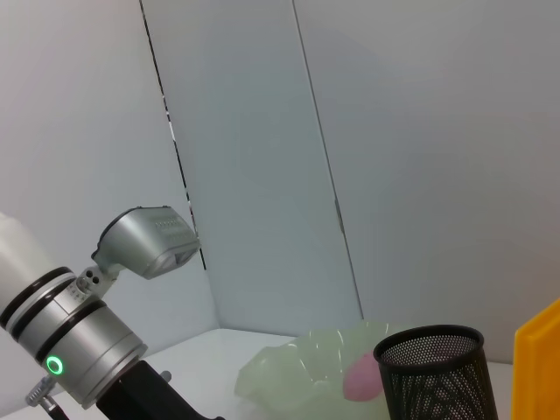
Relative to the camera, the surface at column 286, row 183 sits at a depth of 80.0 centimetres.
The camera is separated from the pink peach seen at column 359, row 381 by 53.4 centimetres.
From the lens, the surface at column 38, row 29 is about 88.3 centimetres away.
